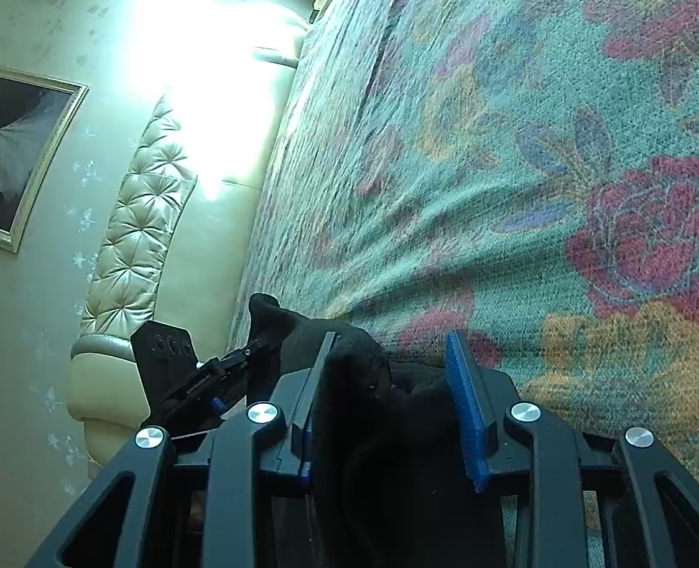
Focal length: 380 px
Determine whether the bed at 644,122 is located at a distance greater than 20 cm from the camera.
no
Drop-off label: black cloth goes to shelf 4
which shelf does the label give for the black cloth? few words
Shelf 4
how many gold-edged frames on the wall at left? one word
One
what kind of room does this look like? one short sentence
It looks like a bedroom.
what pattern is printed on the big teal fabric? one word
Floral
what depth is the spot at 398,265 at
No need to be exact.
25 cm
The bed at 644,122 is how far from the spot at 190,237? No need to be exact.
132 cm
